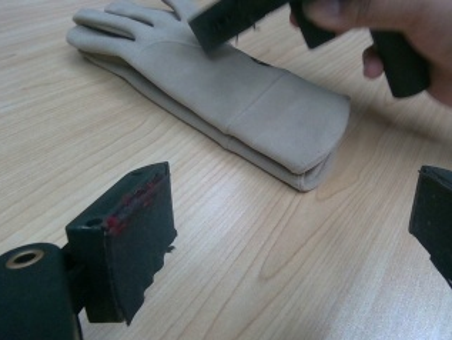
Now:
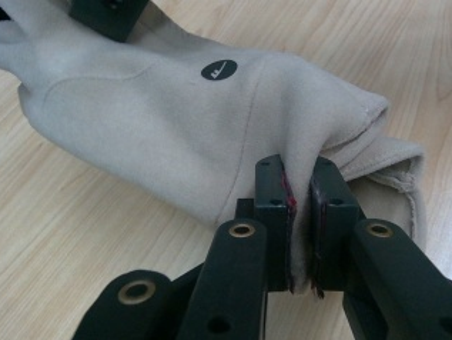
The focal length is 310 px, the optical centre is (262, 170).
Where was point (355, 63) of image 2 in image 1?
[325, 71]
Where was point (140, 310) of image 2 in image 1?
on the gripper
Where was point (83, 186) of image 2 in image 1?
[50, 91]
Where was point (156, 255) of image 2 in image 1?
[110, 151]
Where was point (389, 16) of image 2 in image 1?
[355, 53]
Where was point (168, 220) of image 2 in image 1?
[132, 130]
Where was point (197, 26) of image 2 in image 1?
hidden
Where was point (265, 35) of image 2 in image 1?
[256, 39]
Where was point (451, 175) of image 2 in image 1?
[389, 148]
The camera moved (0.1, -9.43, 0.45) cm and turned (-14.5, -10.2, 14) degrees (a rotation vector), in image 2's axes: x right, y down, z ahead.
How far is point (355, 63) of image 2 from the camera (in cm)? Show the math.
Match in image 1: (325, 71)
Lens distortion: small
Corrected for the turn = (325, 71) rotated by (14.5, 10.2, -14) degrees = (356, -56)
Shift in y = -56 − 63 = -119 px
Pixels from centre = -56 − 170 = -226 px
Depth = (focal length × move down − pixels from centre × move ahead) ÷ shift = (310 × (-9.43) − (-226) × 0.45) ÷ (-119) = (-2923.3 − (-101.7)) ÷ (-119) = -2821.6 ÷ (-119) = 23.7 cm
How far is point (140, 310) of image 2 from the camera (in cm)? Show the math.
Match in image 1: it moves with the camera, so can't triangulate
Depth by eye ≈ 5.3 cm
